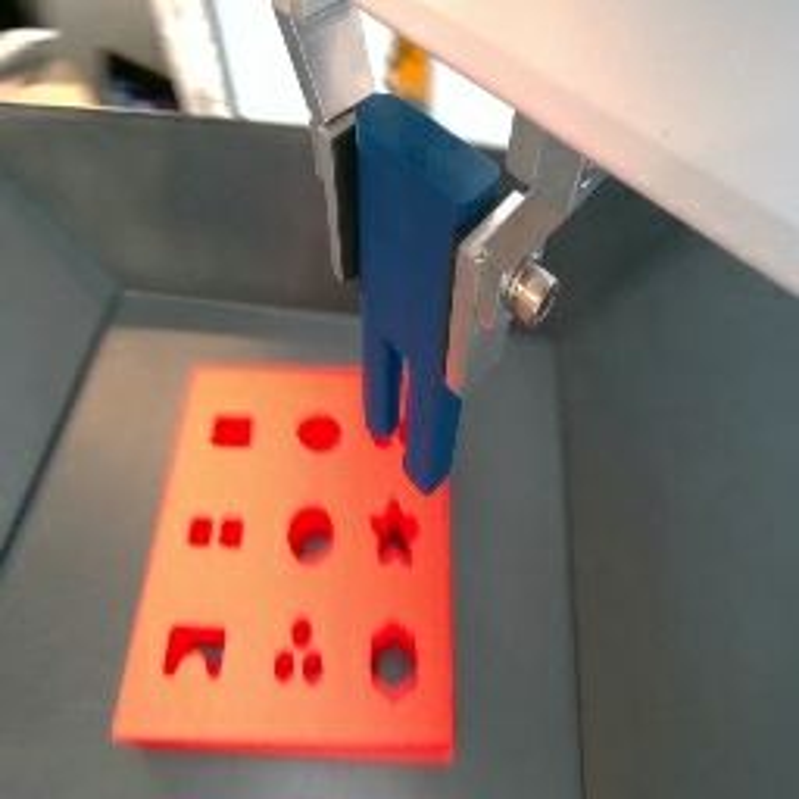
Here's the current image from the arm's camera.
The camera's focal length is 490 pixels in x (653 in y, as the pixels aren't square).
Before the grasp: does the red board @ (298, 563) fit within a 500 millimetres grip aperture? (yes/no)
Yes

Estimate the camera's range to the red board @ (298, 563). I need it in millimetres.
371 millimetres

